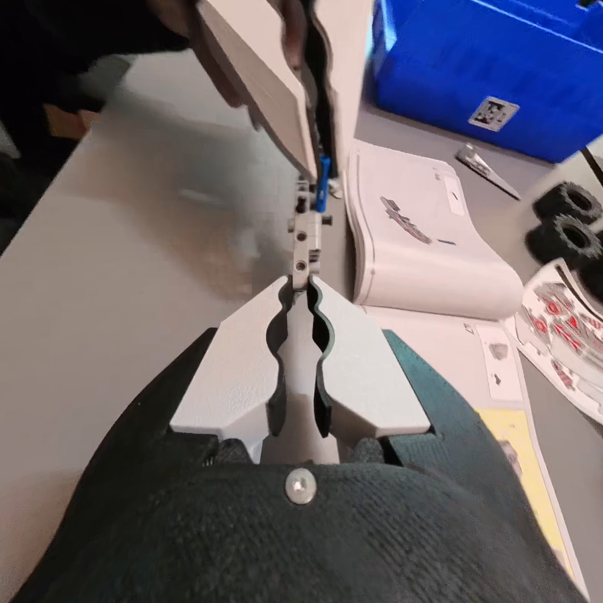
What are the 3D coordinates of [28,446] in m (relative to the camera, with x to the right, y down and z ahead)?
(-0.126, 0.067, 0.121)

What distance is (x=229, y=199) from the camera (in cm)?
20.9

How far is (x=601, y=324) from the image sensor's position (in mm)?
242

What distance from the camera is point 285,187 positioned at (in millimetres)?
229

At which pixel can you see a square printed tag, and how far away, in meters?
(493, 114), 0.307 meters

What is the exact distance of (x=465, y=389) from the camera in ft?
0.590

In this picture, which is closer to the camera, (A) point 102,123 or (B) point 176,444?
(B) point 176,444

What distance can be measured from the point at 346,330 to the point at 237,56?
0.328ft

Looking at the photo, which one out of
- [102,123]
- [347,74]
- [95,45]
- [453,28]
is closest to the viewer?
[347,74]

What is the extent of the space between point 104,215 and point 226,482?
0.199 metres

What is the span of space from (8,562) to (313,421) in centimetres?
13.8

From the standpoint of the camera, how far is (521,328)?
0.724 ft

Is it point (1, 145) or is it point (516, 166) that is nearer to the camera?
point (1, 145)

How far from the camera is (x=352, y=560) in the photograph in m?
0.041

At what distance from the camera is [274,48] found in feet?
0.287

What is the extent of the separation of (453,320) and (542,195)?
0.227 metres

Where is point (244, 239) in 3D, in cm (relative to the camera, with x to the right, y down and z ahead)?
(-4.2, -4.6, 19.7)

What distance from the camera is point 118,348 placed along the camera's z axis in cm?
14.7
